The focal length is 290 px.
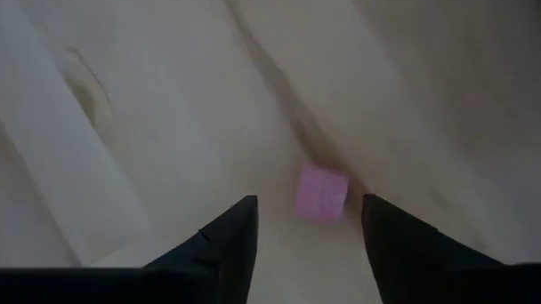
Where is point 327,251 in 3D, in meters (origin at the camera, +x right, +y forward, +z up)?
(0.026, 0.130, -0.045)

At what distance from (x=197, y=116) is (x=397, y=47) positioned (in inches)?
3.76

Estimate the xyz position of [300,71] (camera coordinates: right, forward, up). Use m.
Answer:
(0.014, 0.130, 0.036)

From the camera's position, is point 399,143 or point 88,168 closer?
point 399,143

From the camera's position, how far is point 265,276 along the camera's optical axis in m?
0.13

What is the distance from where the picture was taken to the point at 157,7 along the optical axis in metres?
0.14

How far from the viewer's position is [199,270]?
0.06 meters

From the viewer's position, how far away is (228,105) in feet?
0.44

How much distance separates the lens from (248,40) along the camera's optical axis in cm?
13.3

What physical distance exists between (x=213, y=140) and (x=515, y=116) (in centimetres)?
13.2

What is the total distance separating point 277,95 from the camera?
13.2 cm

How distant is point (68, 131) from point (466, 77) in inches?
7.41

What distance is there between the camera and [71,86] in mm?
145

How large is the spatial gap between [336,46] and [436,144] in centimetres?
6.1

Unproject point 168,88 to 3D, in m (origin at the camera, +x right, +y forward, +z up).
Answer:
(-0.048, 0.139, 0.030)

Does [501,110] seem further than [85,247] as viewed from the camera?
No

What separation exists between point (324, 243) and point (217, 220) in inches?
2.64

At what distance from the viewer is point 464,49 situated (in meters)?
0.12

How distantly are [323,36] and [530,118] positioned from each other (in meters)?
0.09

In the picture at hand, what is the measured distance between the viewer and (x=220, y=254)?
0.06m
